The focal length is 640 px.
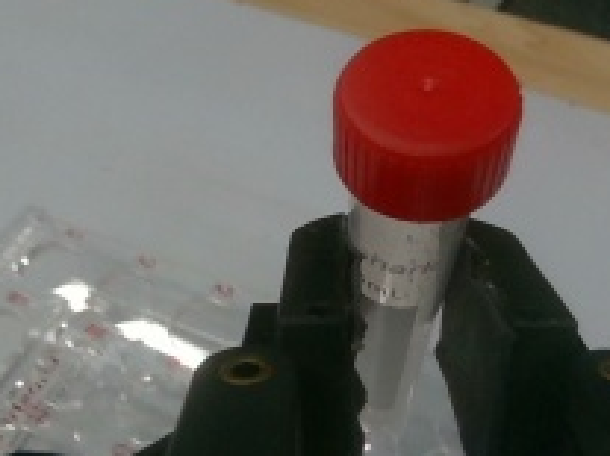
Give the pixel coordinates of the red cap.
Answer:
[428, 130]

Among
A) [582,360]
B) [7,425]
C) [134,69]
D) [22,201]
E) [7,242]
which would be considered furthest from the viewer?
[134,69]

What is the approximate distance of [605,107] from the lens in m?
0.36

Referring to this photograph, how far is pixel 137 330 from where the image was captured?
167mm

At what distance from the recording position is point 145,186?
29.3cm

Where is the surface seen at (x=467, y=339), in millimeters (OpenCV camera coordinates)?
(22, 15, 86)

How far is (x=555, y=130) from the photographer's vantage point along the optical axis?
318mm

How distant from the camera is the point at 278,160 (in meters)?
0.30

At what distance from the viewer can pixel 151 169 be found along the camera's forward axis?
0.30 m

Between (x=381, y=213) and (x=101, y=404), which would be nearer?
(x=381, y=213)

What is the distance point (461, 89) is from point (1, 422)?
0.13 meters

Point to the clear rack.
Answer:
(51, 372)

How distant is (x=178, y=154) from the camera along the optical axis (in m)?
0.31

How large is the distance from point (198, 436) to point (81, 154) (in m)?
0.27

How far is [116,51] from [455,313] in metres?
0.32

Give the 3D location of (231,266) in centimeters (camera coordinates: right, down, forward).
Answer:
(-3.0, 1.6, 26.5)

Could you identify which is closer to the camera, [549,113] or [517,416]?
[517,416]

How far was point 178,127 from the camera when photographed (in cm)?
31.8

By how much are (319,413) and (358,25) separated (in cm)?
36.8
